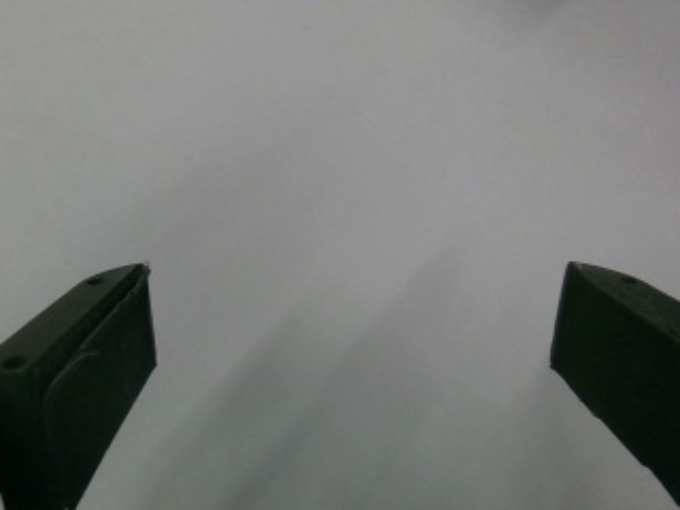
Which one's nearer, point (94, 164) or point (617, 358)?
point (617, 358)
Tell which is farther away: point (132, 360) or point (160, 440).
point (160, 440)
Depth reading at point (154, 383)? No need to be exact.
5 inches
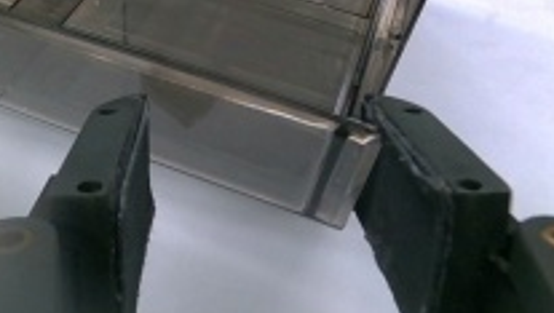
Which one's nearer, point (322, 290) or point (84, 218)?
point (84, 218)
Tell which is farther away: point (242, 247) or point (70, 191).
point (242, 247)
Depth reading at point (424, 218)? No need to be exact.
3 inches
